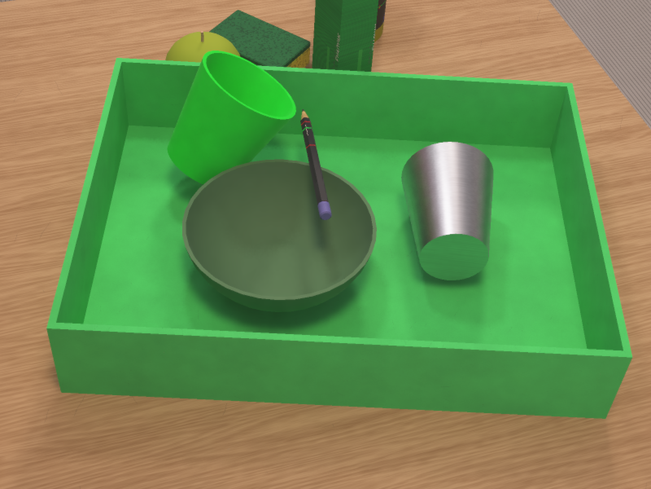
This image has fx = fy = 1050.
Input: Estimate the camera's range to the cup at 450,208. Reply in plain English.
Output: The cup at 450,208 appears at a camera distance of 818 mm.
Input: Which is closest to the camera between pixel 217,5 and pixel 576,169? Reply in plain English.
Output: When pixel 217,5 and pixel 576,169 are compared by distance to the camera, the closer is pixel 576,169.
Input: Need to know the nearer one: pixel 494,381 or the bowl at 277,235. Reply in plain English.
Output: Between pixel 494,381 and the bowl at 277,235, the one closer to the camera is pixel 494,381.
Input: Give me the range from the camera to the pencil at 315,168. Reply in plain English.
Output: Along the camera's viewing axis, the pencil at 315,168 is 852 mm out.
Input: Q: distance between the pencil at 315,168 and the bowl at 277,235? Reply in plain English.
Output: The pencil at 315,168 and the bowl at 277,235 are 67 mm apart.
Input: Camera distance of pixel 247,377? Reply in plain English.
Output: Pixel 247,377 lies at roughly 750 mm from the camera.
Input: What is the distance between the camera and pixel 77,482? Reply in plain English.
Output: Measured from the camera, pixel 77,482 is 720 mm away.
